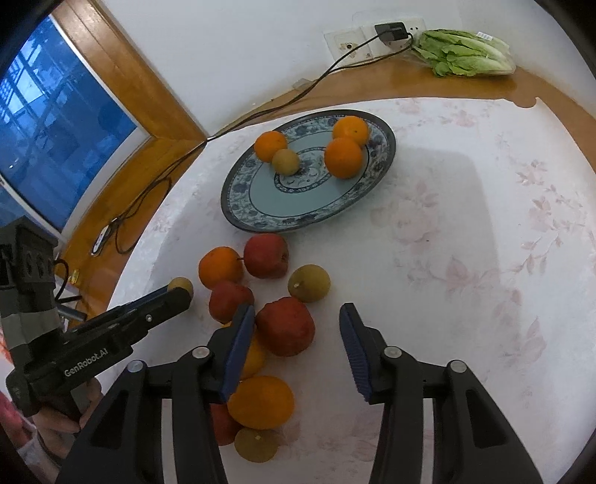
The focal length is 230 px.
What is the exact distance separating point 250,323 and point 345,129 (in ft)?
0.56

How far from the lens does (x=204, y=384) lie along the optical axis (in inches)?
2.45

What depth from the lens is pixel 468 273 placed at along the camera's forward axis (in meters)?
0.11

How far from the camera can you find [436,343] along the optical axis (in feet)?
0.33

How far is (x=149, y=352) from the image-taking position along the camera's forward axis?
181mm

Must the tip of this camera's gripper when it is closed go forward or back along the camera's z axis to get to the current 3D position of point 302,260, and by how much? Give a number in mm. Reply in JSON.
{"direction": "forward", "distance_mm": 36}

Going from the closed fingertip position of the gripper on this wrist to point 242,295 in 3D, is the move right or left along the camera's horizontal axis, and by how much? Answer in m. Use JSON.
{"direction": "left", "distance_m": 0.037}

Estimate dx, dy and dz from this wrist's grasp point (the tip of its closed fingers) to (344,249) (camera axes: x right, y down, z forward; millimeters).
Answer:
(31, -37, 26)

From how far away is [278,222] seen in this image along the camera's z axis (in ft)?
0.60

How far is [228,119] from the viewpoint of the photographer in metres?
0.43

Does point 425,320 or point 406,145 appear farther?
point 406,145

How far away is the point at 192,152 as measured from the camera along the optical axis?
441 mm

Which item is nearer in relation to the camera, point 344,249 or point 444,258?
point 444,258

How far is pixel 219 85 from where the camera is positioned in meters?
0.36

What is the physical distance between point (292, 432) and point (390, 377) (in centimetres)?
8.3

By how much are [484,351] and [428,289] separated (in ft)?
0.17

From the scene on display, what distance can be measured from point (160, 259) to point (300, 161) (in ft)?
0.67

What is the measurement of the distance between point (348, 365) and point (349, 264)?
0.06 meters

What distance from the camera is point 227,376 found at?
6.8 centimetres

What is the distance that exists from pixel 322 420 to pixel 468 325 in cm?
9.7

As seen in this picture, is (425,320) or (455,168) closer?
(425,320)

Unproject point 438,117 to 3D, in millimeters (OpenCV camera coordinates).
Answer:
(153, -146, 185)

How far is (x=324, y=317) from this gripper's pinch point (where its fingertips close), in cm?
1.7

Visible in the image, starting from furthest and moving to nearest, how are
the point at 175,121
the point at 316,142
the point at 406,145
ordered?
1. the point at 175,121
2. the point at 316,142
3. the point at 406,145

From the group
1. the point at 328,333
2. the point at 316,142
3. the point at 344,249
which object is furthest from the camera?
the point at 316,142

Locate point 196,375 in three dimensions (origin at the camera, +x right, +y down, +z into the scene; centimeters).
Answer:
(-3.3, 4.1, 6.2)

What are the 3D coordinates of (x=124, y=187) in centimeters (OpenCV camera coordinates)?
(-45.4, -16.5, 45.7)
